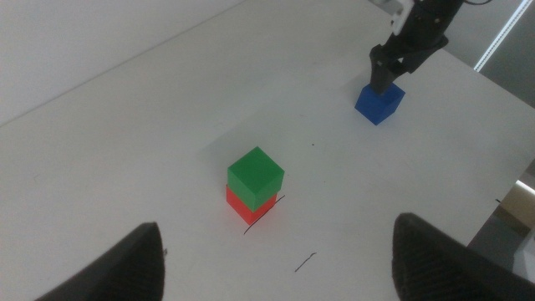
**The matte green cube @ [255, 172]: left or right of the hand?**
Left!

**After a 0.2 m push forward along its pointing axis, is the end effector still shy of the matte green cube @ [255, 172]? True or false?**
true

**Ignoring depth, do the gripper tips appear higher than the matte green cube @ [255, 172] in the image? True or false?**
False

